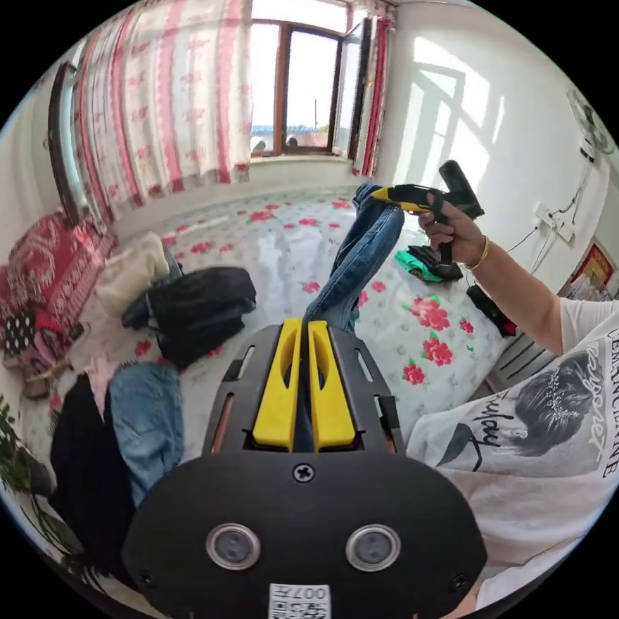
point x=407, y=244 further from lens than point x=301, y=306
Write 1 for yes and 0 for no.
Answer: 1
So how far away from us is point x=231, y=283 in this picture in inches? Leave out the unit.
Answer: 25.3
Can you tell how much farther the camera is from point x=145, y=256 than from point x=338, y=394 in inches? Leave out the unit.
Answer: 20.6
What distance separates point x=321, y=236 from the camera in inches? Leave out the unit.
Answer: 46.9
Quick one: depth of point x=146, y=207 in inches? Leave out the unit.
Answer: 44.6
